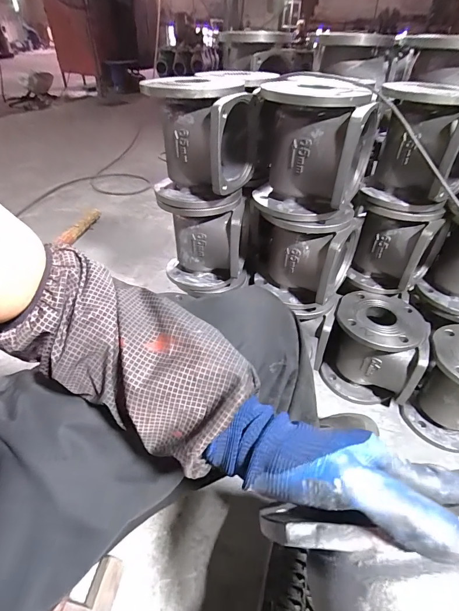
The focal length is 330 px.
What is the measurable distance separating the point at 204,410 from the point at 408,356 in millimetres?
569

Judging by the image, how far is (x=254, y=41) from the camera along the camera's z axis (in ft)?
2.403

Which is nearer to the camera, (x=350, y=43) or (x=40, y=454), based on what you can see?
(x=40, y=454)

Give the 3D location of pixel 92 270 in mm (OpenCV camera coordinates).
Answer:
(-109, -28, 265)

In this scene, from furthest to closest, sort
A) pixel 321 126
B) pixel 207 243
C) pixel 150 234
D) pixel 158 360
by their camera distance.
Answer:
pixel 150 234 → pixel 207 243 → pixel 321 126 → pixel 158 360

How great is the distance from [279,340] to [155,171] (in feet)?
5.999

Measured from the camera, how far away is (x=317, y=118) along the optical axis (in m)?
0.513

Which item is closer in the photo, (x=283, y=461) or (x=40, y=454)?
(x=283, y=461)

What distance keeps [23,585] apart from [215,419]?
223mm

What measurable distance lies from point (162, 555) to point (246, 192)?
72.7 centimetres

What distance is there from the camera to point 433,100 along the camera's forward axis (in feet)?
1.708

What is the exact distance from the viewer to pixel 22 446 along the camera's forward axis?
26.9 centimetres

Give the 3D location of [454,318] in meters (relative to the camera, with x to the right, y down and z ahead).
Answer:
(0.477, 0.028, 0.706)

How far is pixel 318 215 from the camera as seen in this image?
59.7 centimetres

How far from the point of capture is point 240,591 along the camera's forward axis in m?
0.507

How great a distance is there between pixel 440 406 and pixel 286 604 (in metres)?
0.507

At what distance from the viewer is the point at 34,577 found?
0.268 meters

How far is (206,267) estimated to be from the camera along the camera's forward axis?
755mm

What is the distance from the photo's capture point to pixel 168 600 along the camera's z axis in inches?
19.88

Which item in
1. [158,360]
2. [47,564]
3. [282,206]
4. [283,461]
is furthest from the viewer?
[282,206]

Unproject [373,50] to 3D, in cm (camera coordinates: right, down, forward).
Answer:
(28.3, -50.1, 65.4)

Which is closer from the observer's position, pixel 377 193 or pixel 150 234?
pixel 377 193

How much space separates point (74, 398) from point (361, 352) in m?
0.583
